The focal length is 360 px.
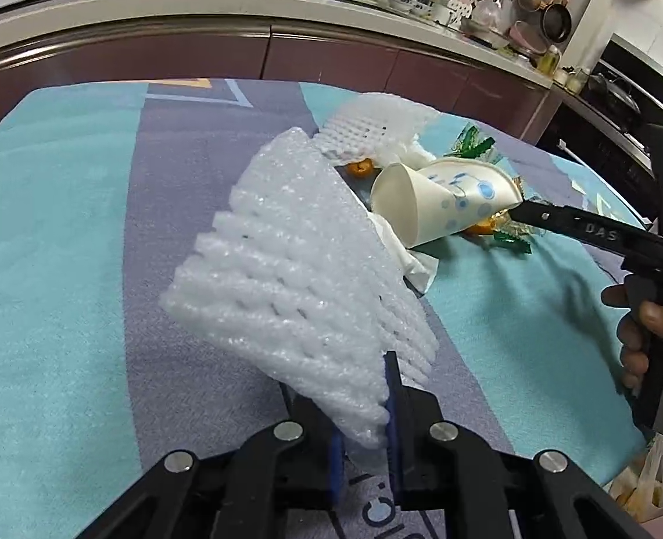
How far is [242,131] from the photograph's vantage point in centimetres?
28.3

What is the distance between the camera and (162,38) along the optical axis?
43.6 cm

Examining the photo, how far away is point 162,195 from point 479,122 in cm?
44.4

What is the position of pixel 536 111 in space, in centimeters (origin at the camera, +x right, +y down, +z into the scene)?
(97.2, -77.4, 139.6)

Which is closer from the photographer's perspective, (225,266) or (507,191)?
(225,266)

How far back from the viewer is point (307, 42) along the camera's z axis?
23.39 inches

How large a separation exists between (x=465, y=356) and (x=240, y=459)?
5.97 inches

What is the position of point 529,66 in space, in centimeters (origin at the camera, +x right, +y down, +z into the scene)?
(107.7, -114.7, 153.3)

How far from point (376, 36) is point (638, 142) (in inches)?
54.23

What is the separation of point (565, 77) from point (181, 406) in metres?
2.184

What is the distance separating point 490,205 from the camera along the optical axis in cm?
20.7

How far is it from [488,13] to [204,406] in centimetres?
165.5

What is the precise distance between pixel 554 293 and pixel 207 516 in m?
0.285

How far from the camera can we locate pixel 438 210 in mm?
203

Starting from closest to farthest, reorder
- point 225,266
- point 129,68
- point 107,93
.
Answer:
point 225,266 < point 107,93 < point 129,68

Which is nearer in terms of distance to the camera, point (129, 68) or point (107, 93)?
point (107, 93)

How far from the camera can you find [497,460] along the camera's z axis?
0.208ft

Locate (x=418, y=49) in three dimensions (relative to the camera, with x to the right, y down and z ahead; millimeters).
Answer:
(207, -560, 762)

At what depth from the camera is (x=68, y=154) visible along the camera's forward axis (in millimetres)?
211

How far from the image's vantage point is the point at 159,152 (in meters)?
0.237

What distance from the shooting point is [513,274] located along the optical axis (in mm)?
251

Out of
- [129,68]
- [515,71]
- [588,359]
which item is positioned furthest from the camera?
[515,71]

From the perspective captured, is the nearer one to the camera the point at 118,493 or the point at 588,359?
the point at 118,493
